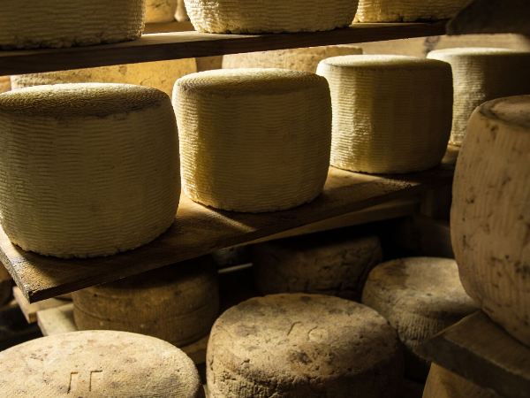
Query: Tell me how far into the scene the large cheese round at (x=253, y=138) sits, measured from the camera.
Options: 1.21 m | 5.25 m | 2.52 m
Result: 1.21 m
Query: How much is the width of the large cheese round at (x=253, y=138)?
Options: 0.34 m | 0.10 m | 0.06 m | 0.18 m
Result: 0.18 m
